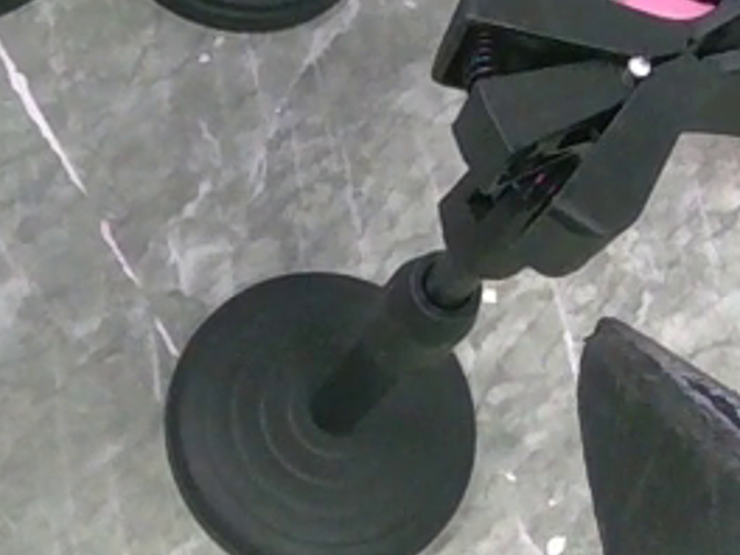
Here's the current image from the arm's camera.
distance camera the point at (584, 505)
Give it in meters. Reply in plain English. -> Its depth is about 0.451m.
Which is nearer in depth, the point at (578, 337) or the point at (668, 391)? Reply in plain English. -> The point at (668, 391) is in front.
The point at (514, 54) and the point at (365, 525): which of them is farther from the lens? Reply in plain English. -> That would be the point at (365, 525).
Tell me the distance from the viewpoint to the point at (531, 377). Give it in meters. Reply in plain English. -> About 0.463m.
